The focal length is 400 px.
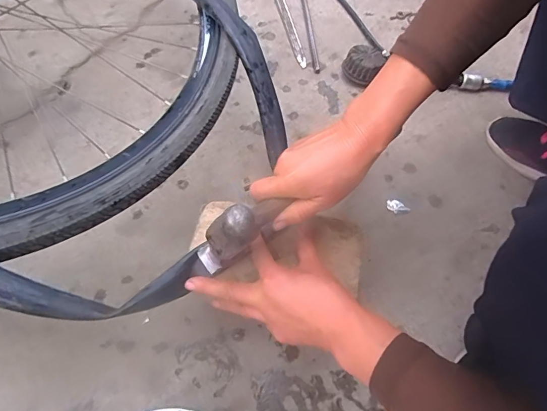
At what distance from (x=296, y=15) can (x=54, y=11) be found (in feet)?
1.523

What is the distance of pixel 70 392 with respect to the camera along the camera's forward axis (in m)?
0.485

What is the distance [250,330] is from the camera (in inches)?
20.32

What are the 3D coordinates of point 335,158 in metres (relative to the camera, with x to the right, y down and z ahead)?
(0.059, -0.044, 0.375)

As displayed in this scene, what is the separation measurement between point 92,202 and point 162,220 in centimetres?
17.1

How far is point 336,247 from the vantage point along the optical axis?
0.450 meters

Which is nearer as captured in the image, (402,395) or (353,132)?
(402,395)

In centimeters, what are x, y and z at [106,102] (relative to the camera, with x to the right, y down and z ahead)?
(-27.3, -17.0, 67.2)

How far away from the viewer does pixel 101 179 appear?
0.435 metres

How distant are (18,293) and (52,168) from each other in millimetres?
299

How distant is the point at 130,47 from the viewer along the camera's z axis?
0.733 meters

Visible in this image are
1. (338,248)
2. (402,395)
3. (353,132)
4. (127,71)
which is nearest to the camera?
(402,395)

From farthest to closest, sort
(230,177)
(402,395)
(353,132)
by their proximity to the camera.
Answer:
1. (230,177)
2. (353,132)
3. (402,395)

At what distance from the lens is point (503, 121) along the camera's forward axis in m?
0.636

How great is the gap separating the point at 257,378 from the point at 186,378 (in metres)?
0.084

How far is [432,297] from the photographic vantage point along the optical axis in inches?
21.01

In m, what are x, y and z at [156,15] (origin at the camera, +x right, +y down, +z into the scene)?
(-0.225, -0.366, 0.775)

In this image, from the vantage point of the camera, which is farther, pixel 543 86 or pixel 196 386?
pixel 543 86

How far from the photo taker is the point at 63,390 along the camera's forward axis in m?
0.485

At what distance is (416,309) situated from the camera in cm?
52.6

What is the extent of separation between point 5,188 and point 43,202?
0.819ft

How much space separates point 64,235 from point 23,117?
0.362m

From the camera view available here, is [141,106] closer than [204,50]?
No
